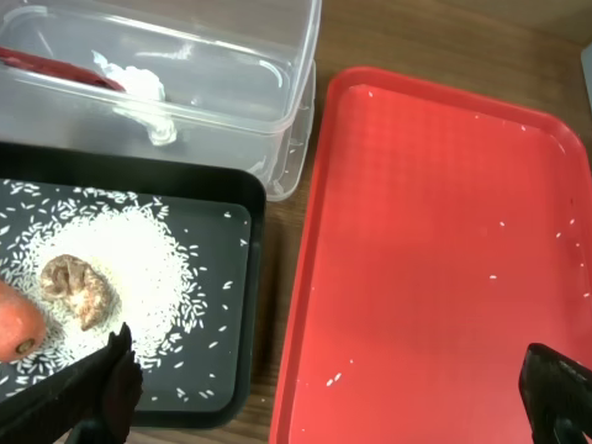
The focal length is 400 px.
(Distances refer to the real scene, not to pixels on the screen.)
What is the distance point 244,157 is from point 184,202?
6.5cm

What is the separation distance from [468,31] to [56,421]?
0.58 m

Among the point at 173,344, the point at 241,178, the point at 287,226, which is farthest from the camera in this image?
the point at 287,226

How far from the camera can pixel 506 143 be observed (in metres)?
0.43

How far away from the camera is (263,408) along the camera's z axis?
0.28m

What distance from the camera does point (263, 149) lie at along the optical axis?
336 millimetres

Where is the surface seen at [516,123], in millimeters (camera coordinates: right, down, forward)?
(254, -113, 440)

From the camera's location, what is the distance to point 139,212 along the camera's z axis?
335 millimetres

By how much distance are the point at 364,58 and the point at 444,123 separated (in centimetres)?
12.1

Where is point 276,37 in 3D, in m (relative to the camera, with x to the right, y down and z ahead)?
(-0.019, -0.191, 0.417)

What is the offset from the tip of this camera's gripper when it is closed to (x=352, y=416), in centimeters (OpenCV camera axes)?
(3.4, 10.8, 19.3)

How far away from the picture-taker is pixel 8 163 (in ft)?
1.06

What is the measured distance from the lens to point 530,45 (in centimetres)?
51.4

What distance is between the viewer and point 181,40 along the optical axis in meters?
0.42

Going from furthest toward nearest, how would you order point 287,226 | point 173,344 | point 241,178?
point 287,226 > point 241,178 > point 173,344

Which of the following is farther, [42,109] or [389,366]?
[42,109]

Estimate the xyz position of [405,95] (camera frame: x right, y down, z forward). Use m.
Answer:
(0.121, -0.140, 0.434)

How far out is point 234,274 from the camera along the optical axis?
1.062 ft

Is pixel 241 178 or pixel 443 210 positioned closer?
pixel 241 178

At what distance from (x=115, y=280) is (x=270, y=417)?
152 mm

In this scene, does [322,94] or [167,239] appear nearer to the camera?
[167,239]

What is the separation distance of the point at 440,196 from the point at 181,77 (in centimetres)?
28.1

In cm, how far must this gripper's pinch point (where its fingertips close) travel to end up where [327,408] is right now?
21.8

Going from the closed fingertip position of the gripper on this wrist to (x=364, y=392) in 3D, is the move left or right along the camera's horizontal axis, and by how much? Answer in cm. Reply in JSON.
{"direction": "right", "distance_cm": 4.4}

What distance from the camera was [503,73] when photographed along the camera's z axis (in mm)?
481

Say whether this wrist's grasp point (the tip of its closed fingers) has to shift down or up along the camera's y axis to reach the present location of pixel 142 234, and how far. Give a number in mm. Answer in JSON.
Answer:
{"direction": "up", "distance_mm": 24}

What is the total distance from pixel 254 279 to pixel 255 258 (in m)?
0.02
